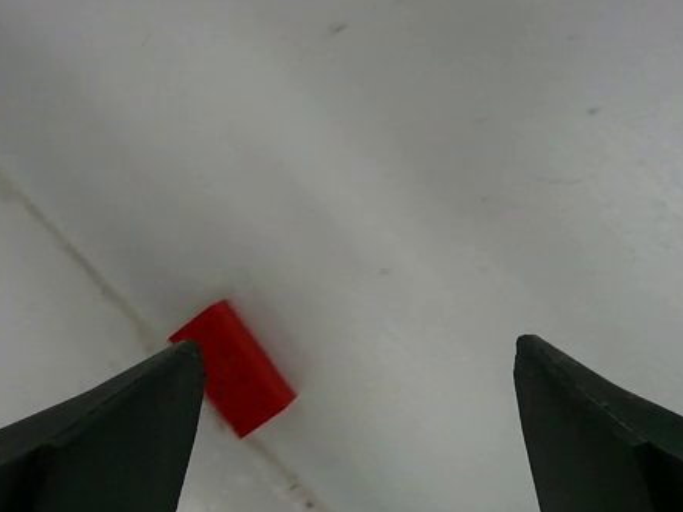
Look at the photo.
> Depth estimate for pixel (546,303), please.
around 29.1cm
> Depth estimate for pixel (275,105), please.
around 31.1cm
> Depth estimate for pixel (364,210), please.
around 30.6cm
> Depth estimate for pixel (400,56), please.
around 29.5cm
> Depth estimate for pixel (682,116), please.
around 27.0cm
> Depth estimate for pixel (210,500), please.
around 33.6cm
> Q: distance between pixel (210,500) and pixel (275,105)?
around 21.5cm
